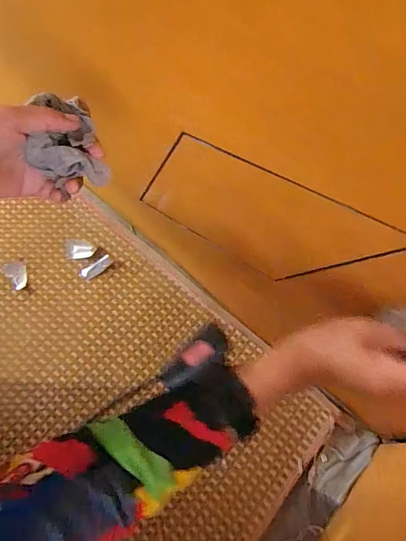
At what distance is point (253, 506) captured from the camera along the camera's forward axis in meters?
0.576

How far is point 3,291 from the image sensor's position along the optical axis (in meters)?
0.666

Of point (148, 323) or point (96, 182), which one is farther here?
point (148, 323)

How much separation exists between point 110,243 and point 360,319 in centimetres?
47.2

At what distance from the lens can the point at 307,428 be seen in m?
0.614

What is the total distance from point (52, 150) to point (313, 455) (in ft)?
1.745

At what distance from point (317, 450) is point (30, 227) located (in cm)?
58.1

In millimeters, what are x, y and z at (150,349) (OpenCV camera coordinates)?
(-81, 123, 645)

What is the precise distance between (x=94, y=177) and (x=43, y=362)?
374 millimetres

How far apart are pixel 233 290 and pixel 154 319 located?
136mm

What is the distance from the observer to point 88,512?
307mm

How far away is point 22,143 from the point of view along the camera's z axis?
34.2cm

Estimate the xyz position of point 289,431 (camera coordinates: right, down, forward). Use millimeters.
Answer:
(127, 237, 614)

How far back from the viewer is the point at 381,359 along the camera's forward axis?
324 millimetres

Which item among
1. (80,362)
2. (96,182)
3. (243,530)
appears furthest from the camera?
(80,362)

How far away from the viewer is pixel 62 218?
2.360 feet

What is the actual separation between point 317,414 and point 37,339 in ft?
1.442

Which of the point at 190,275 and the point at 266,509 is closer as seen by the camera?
the point at 266,509

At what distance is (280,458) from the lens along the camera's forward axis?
601 millimetres

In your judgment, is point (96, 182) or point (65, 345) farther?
point (65, 345)

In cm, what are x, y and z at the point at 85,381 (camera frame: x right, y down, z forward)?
(-17.6, 16.5, 62.4)

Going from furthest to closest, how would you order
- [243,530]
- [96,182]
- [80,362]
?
1. [80,362]
2. [243,530]
3. [96,182]

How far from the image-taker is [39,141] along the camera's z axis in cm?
35.1
